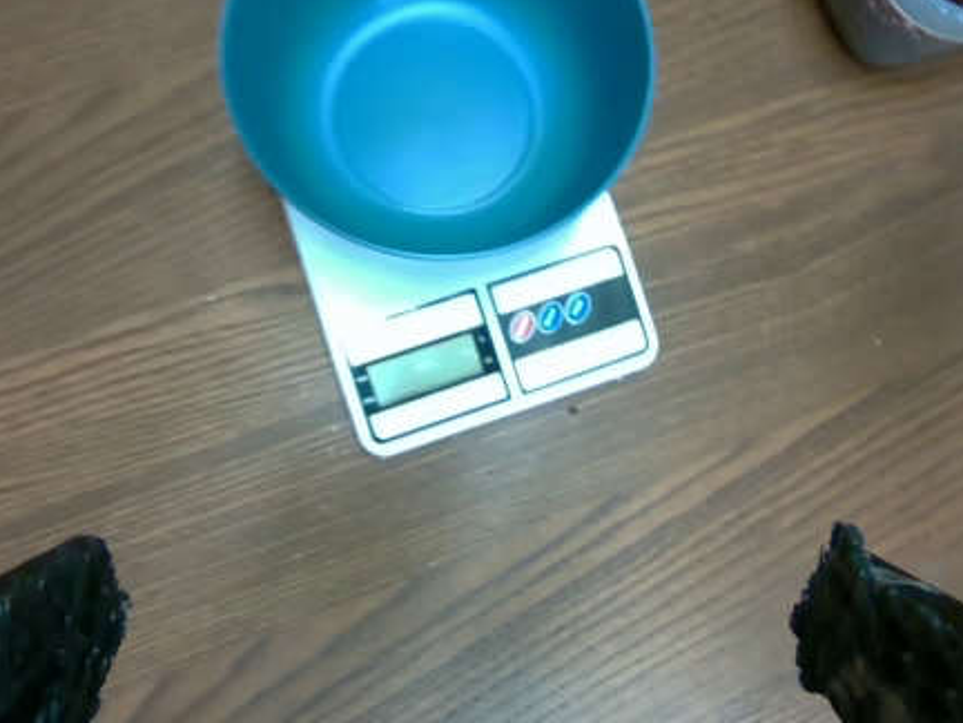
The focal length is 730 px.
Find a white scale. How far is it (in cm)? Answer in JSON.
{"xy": [467, 340], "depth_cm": 34.4}
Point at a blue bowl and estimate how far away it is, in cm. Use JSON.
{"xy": [438, 65], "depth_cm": 34.2}
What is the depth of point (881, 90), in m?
0.405
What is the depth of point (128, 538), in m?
0.335
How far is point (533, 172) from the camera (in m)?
0.338
